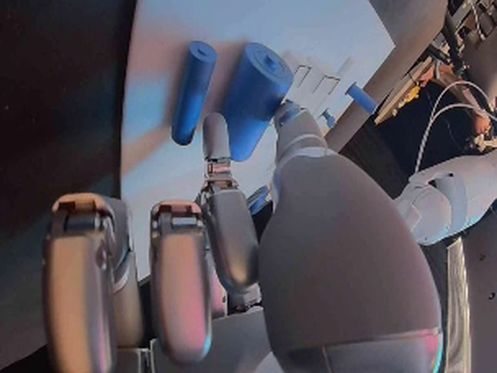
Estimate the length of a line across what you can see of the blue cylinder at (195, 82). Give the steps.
True span ≈ 4.7 cm
Endpoints: (182, 145), (204, 44)
Apparent span = √((204 − 182)² + (145 − 44)²) = 103 px
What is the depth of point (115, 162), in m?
0.114
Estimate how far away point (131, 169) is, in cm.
12.6
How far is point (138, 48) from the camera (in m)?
0.077
